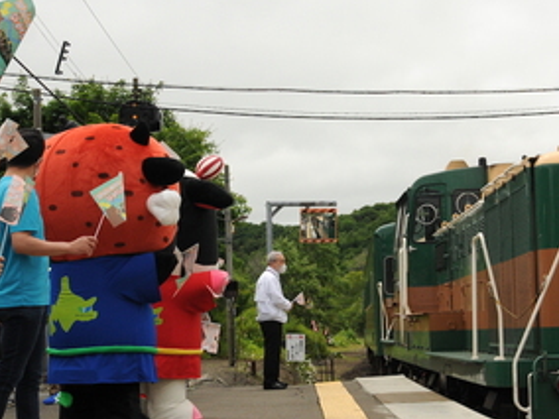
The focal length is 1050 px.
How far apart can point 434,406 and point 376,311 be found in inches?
408

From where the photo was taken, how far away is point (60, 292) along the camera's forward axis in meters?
7.20

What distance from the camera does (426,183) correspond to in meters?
13.8

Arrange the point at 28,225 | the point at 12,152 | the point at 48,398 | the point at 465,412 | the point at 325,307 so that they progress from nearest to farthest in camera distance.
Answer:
the point at 12,152
the point at 28,225
the point at 465,412
the point at 48,398
the point at 325,307

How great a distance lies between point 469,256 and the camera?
11188 millimetres

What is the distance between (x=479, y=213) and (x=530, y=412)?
148 inches

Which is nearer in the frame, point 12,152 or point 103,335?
point 12,152

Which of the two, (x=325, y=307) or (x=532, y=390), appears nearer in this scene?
(x=532, y=390)

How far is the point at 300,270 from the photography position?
3853cm

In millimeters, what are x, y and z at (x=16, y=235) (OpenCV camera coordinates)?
(-1462, 139, 5990)

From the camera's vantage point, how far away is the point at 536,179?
27.1ft

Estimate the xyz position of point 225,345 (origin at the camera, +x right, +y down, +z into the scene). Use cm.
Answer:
(-188, 475, 3746)

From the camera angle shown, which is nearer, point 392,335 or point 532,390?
point 532,390

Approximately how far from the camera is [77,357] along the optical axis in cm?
700

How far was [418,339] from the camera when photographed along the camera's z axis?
13699mm

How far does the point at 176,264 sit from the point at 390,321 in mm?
10270

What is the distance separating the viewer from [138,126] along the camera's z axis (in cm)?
732

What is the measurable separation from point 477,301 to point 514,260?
5.35 feet

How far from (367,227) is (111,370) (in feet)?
201

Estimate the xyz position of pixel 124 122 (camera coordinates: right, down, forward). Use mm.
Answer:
(-1200, -677, 8267)

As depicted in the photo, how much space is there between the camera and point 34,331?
6.08 m

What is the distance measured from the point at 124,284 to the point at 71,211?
1.96 ft

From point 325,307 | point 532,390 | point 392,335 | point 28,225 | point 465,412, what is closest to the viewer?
point 28,225
